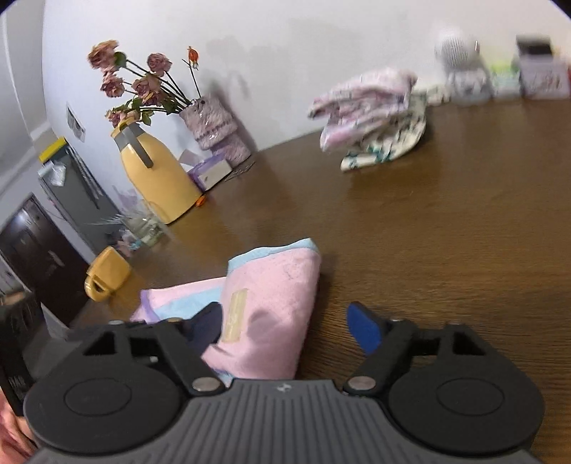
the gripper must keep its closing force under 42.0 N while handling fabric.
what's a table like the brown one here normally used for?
it's normally used as a flat surface to put things on, work at or eat at.
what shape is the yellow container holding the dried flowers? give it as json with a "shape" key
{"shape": "roughly cylindrical, narrowing toward the top"}
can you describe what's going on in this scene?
a black gripper is over a brown tabletop, with a crumpled pink and light blue cloth right by its fingers. further back there's a pile of folded fabric, and off to the left a yellow container with dried flowers. the view is tilted and the background is a bit blurry.
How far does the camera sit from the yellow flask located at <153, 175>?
The photo places the yellow flask located at <153, 175> at a depth of 61.2 centimetres.
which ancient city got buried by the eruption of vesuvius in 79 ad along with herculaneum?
it was pompeii.
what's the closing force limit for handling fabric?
the closing force has to stay under 42.0 N.
